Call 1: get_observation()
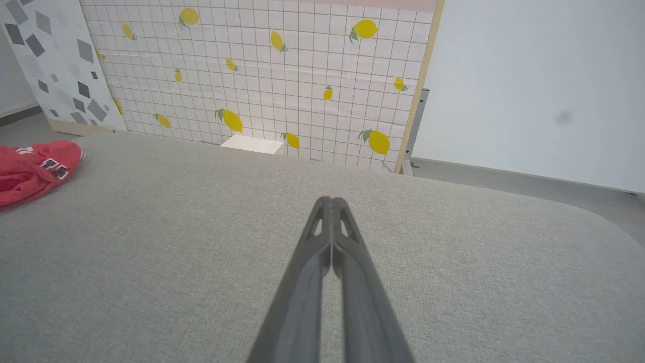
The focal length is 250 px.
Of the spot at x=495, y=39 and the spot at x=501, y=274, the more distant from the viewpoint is the spot at x=495, y=39.
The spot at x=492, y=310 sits 23.2 centimetres from the camera.
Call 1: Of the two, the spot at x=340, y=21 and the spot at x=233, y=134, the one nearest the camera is the spot at x=340, y=21.
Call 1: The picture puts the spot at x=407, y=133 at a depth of 88.3 centimetres.
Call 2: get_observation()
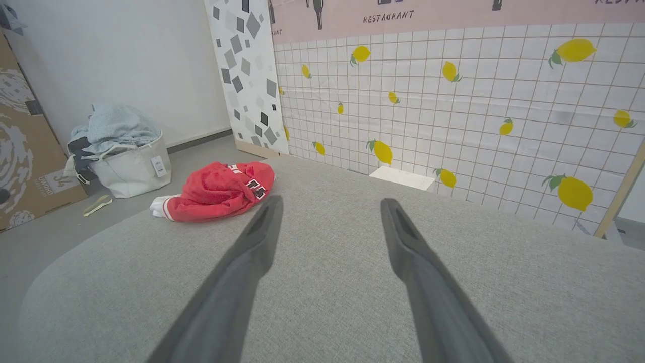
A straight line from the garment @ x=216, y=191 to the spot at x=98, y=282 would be 17.8 centimetres long.
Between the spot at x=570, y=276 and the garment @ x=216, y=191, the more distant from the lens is the garment @ x=216, y=191.
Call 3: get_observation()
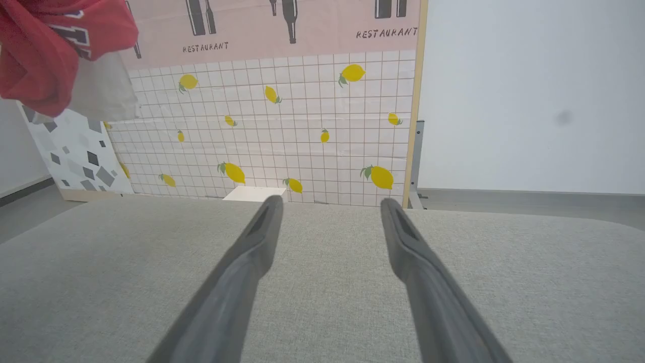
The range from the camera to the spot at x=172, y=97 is 92.5 centimetres.
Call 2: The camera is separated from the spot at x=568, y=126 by 61.3 centimetres.
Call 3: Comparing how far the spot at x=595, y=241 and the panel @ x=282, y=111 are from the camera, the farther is the panel @ x=282, y=111.
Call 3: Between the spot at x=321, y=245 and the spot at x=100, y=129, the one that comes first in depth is the spot at x=321, y=245.
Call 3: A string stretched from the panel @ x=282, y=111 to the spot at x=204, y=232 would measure 59.9 centimetres.
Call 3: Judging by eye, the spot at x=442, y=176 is 104.8 centimetres from the camera.
